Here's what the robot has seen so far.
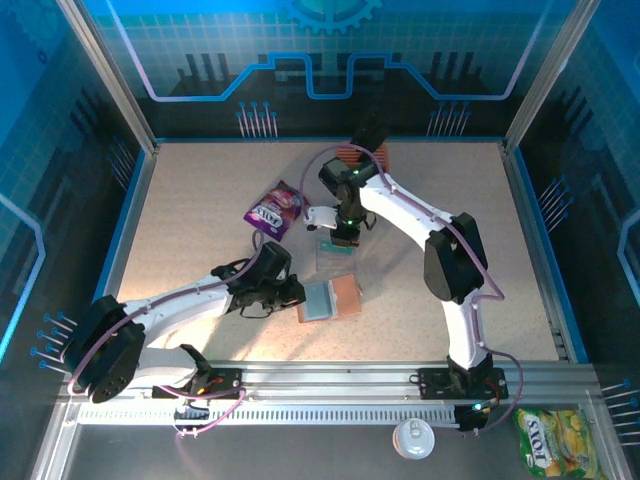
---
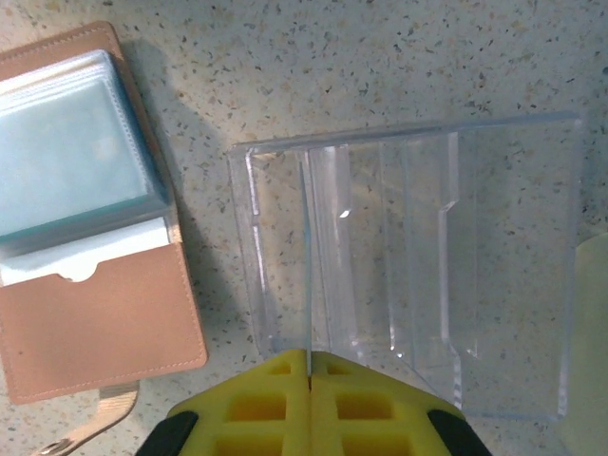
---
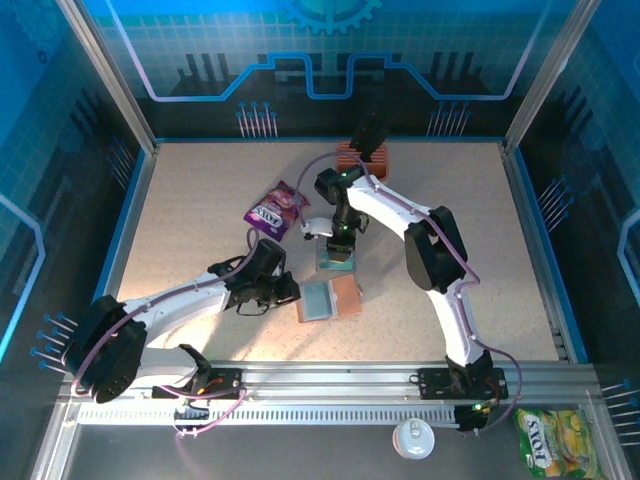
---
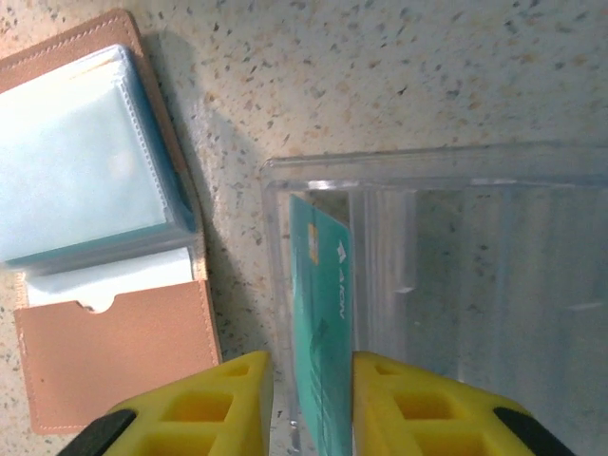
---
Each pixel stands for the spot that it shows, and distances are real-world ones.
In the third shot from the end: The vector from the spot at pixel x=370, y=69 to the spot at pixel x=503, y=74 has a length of 5.7 cm.
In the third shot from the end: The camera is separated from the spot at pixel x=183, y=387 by 20.4 cm.
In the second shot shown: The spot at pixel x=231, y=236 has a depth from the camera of 18.2 cm.
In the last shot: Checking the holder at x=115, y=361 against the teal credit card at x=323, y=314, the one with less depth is the teal credit card.
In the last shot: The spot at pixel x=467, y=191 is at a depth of 12.0 cm.
